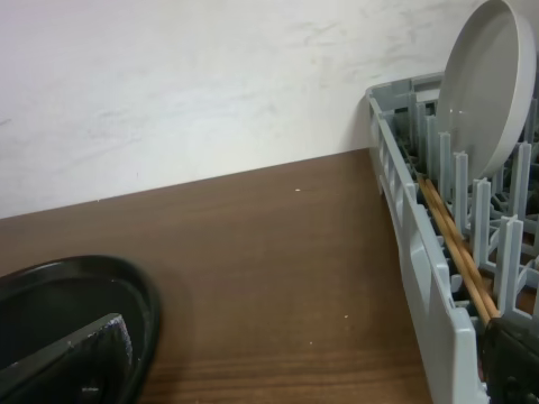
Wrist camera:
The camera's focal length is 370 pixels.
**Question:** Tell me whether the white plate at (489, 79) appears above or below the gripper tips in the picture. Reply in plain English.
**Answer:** In the picture, the white plate at (489, 79) is above the gripper tips.

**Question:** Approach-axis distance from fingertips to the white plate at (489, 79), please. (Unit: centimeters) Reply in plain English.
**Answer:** For the fingertips to be even with the white plate at (489, 79), the arm must advance 32.5 cm.

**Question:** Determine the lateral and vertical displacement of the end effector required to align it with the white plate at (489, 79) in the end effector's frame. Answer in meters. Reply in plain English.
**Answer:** The sideways and vertical offset from the gripper's axis to the white plate at (489, 79) is 0.195 m to the right and 0.030 m up.

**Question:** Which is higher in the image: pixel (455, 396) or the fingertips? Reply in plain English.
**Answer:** The fingertips are higher in the image.

